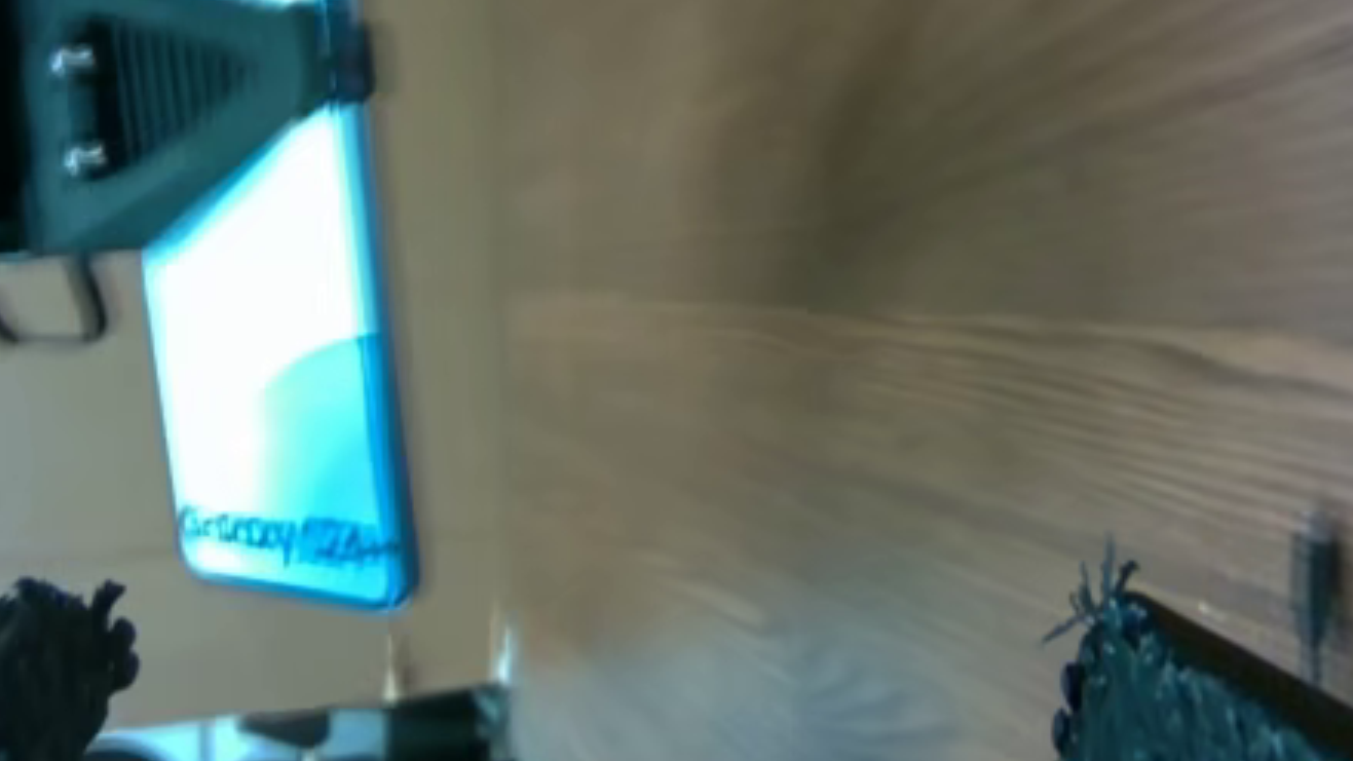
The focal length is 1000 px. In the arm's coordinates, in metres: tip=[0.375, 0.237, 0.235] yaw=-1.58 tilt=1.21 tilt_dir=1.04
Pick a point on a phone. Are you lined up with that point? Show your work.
Phone: pixel (263, 272)
Where the gripper would land if lowered vertically: right of the image
Offset right in the image ≈ -0.132 m
Offset up in the image ≈ 0.041 m
Image right, in the arm's axes = (cos(yaw), sin(yaw)) = (cos(-1.58), sin(-1.58)) = (-0.009, -1.000)
Image up, in the arm's axes = (-sin(yaw), cos(yaw)) = (1.000, -0.009)
Move = offset right · image right + offset up · image up = -0.132 · (-0.009, -1.000) + 0.041 · (1.000, -0.009) = (0.042, 0.132) m
New position = tip + move = (0.375, 0.237) + (0.042, 0.132) = (0.417, 0.369) m
Length of the move = √(0.042² + 0.132²) = 0.139 m
Lined up (within 0.02 m)? 0.139 ≥ 0.02, so no
